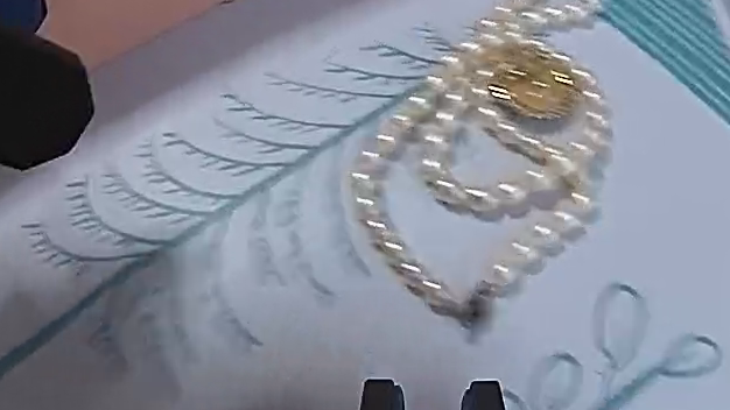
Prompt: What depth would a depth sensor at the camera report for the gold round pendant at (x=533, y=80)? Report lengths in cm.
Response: About 17.6 centimetres.

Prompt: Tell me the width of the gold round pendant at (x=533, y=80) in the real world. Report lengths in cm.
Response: About 2.3 centimetres.

